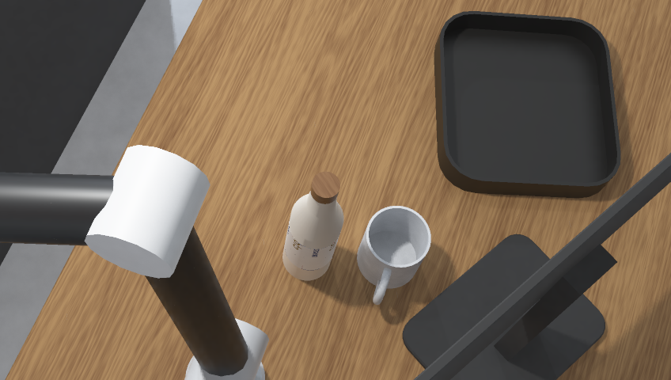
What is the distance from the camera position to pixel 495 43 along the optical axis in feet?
4.758

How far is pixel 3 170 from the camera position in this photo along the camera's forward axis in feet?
6.167

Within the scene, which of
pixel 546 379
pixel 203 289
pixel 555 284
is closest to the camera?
pixel 203 289

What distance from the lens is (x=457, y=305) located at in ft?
4.222

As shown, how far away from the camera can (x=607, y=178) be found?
134.6cm

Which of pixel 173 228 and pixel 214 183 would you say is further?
pixel 214 183

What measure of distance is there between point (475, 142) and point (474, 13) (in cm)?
18.0

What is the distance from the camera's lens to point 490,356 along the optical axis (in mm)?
1266

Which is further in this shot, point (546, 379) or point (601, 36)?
point (601, 36)

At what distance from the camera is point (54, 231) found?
30.24 inches

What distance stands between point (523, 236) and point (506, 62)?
258 millimetres

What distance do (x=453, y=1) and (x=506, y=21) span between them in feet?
0.278

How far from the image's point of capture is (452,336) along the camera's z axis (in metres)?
1.271

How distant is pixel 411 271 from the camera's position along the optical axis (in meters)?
1.255

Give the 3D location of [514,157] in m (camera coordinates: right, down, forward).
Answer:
(0.238, -0.044, 1.384)

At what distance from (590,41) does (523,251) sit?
33.4 centimetres

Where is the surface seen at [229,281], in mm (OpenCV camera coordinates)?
(-130, 112, 1276)
